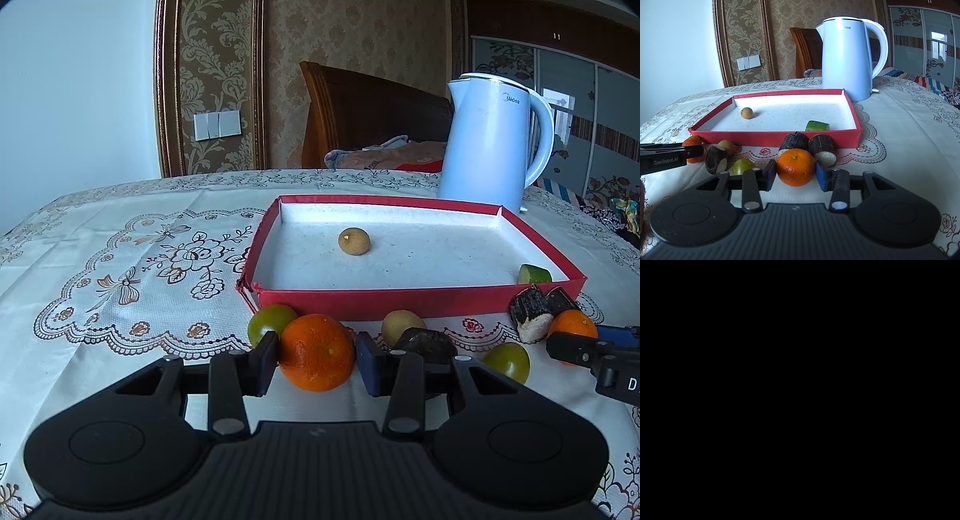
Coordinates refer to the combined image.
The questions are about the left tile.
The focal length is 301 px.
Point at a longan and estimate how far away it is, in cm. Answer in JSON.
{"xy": [354, 240], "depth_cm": 29.5}
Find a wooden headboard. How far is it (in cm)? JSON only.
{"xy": [360, 116], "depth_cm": 131.3}
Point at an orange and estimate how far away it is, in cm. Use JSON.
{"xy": [318, 352], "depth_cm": 14.0}
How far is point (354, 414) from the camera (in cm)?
15.4
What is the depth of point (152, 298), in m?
0.237
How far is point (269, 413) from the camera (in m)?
0.153
